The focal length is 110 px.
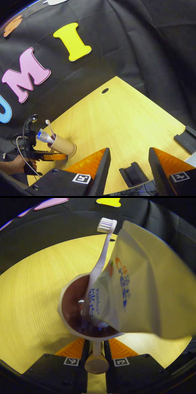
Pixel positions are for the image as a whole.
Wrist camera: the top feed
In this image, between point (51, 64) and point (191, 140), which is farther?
point (51, 64)

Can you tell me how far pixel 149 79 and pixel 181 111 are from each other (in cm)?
37.2

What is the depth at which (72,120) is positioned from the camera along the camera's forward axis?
63.6 cm

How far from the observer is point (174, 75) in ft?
1.670

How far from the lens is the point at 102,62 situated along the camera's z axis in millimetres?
699

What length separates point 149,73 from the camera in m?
0.643

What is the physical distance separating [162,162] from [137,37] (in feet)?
2.316

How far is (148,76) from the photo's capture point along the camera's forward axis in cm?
66.5

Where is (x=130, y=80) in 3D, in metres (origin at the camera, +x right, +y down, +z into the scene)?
(0.238, -0.157, 0.766)

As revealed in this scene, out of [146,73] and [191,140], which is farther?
[146,73]

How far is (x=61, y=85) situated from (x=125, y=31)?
0.601 m

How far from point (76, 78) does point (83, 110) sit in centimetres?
25.6

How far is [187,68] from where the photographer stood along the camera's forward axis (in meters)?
0.376

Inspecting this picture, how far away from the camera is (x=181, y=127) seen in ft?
0.706

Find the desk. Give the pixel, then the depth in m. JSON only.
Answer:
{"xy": [119, 120], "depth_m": 0.394}

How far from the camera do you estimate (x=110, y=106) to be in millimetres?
510

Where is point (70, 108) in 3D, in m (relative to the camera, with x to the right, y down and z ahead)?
(-0.216, 0.090, 0.811)
